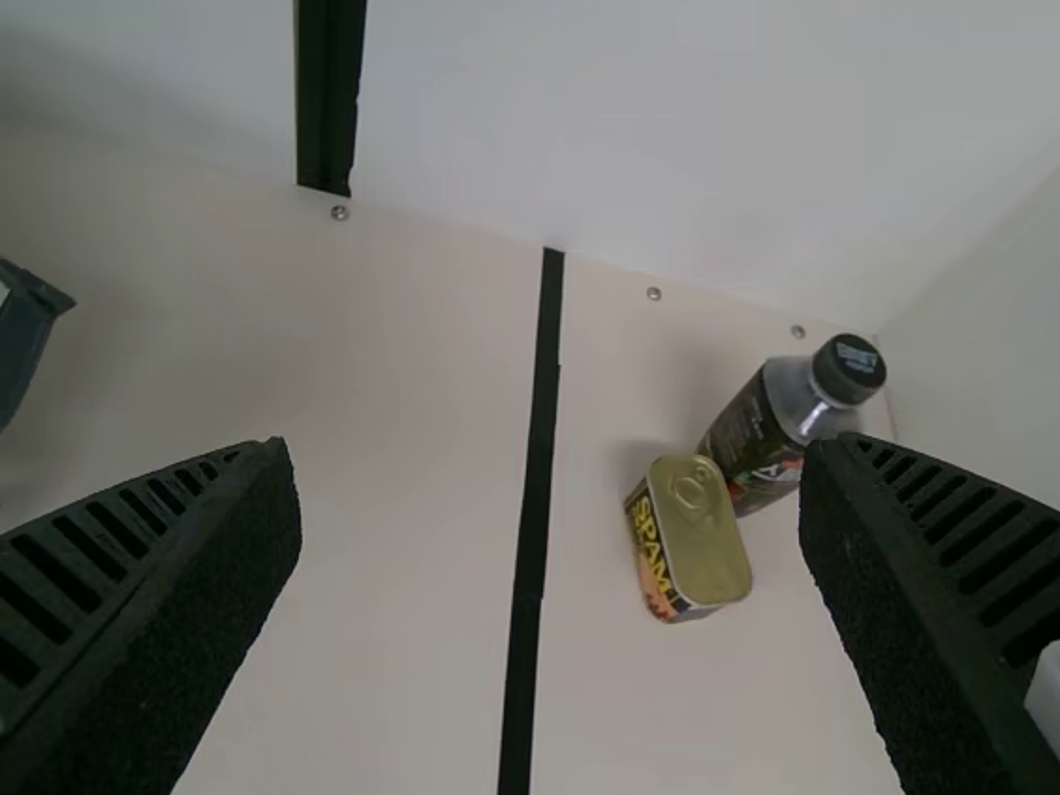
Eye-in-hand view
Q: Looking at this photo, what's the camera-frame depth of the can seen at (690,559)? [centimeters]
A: Approx. 45.2cm.
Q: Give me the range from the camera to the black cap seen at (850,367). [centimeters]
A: Approx. 41.3cm.
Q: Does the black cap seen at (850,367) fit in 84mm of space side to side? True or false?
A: True.
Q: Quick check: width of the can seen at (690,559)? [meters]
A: Approx. 0.066m.
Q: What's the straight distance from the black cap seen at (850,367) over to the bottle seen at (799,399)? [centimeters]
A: Approx. 3.6cm.
